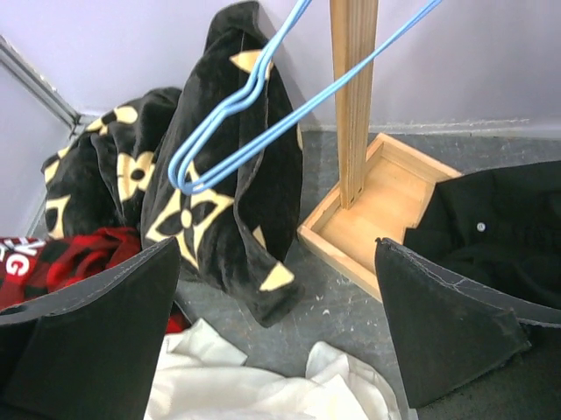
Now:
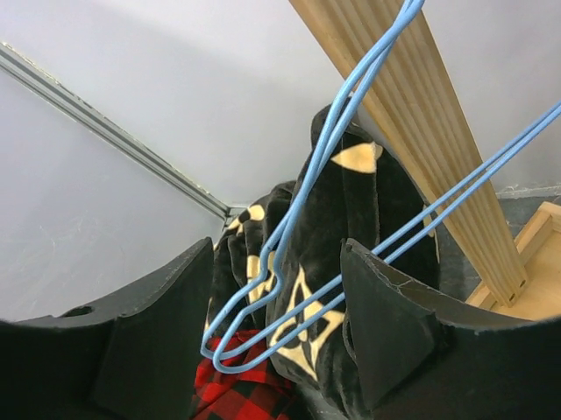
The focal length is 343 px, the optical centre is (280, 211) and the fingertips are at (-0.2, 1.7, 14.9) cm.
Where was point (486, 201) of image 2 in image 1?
[366, 95]
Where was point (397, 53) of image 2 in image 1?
out of view
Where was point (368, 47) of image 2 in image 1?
out of view
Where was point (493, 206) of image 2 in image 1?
[367, 104]
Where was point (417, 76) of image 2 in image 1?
out of view
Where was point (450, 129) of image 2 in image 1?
[369, 15]
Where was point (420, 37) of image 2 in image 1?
out of view
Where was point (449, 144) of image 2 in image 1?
[364, 29]
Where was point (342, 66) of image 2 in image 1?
out of view
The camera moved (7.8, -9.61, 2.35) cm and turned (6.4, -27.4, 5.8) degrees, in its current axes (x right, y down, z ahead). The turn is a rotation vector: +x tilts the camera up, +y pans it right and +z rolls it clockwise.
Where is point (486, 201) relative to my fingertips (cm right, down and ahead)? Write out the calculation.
Same point in image 1: (366, 95)
Lens distortion: small
Without the rotation = (366, 95) rotated by (-6.4, 27.4, -5.8) degrees = (559, 92)
Disparity in y = 92 - 201 = -109 px
Pixels from centre = 92 - 211 = -119 px
Depth = (focal length * move down - pixels from centre * move ahead) / disparity = (343 * (-9.61) - (-119) * 2.35) / (-109) = (-3296.23 - (-279.65)) / (-109) = -3016.58 / (-109) = 27.7 cm
Right of the camera ~ 16.9 cm
Down from the camera ~ -0.8 cm
Offset = (right, down, depth) - fingertips = (16.9, -0.8, 27.7) - (-0.2, 1.7, 14.9) = (17.1, -2.5, 12.8) cm
Between the fingers? no
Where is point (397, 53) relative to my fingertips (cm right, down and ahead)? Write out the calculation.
Same point in image 1: out of view, so can't triangulate
Depth by eye ~ 16.5 cm
Right of the camera = (x - centre x) * depth / focal length = (397 - 280) * 16.5 / 343 = 5.6 cm
Down from the camera = (y - centre y) * depth / focal length = (53 - 211) * 16.5 / 343 = -7.6 cm
Offset = (right, down, depth) - fingertips = (5.6, -7.6, 16.5) - (-0.2, 1.7, 14.9) = (5.8, -9.3, 1.6) cm
Between the fingers? no
